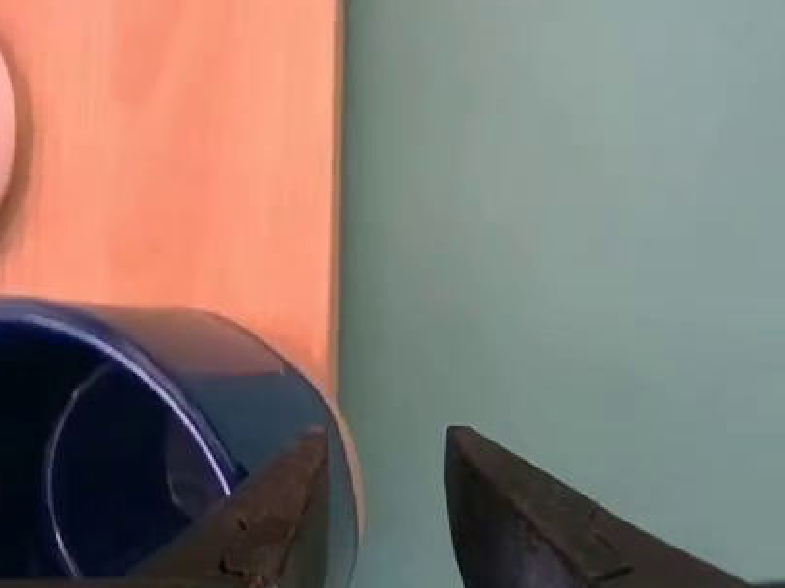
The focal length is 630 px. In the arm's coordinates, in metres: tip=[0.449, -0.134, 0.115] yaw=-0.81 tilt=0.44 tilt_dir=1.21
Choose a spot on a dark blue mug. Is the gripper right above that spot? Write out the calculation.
Dark blue mug: pixel (24, 436)
Going straight down, the gripper lands at: (425, 414)
Gap right in the image: about -0.093 m
Gap up in the image: about -0.002 m
Image right, in the arm's axes = (cos(yaw), sin(yaw)) = (cos(-0.81), sin(-0.81)) = (0.689, -0.724)
Image up, in the arm's axes = (-sin(yaw), cos(yaw)) = (0.724, 0.689)
Move = gap right * image right + gap up * image up = -0.093 * (0.689, -0.724) + (-0.002) * (0.724, 0.689) = (-0.066, 0.066) m
New position = tip + move = (0.449, -0.134) + (-0.066, 0.066) = (0.383, -0.068) m
Length of the move = sqrt((-0.066)^2 + 0.066^2) = 0.093 m
Lined up (within 0.02 m)? 0.093 >= 0.02, so no
